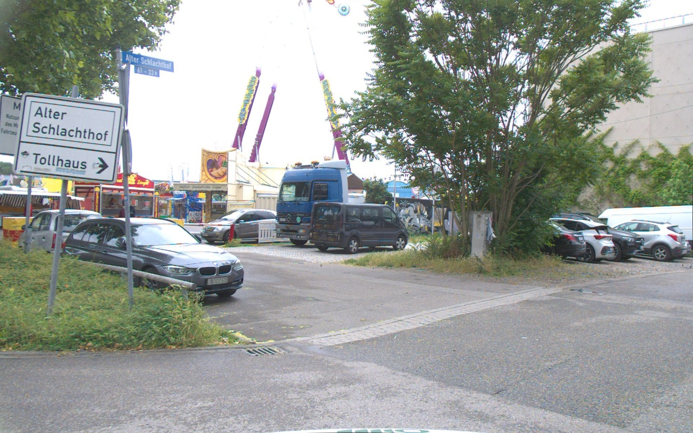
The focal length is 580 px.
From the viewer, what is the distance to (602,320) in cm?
901

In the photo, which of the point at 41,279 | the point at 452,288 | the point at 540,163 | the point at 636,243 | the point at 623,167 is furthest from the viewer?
the point at 623,167

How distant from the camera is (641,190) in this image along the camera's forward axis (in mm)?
40375

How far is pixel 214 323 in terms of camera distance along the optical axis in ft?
25.0

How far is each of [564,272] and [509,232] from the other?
187 cm

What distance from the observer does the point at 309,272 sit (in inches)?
622

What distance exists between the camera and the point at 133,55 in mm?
7792

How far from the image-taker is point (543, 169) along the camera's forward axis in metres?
19.0

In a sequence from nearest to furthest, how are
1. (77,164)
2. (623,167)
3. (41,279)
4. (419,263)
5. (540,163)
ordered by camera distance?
(77,164) → (41,279) → (419,263) → (540,163) → (623,167)

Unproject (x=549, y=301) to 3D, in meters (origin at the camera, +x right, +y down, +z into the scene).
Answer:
(3.62, 1.55, 10.70)

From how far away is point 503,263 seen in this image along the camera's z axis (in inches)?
648

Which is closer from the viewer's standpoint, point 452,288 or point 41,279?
point 41,279

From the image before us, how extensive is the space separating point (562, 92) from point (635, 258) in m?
11.9

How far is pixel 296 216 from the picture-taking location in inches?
1014

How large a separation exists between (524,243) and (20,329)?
14.5m

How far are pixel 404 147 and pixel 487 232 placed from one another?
4763mm

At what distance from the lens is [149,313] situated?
24.6ft

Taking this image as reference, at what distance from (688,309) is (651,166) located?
110 feet

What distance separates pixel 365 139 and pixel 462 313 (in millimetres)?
8449

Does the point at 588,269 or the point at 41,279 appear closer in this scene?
the point at 41,279

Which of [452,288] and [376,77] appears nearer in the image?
[452,288]

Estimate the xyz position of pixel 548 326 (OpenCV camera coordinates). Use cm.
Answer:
(290, 160, 858)

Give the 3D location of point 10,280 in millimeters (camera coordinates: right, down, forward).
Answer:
(-5167, 974, 8811)
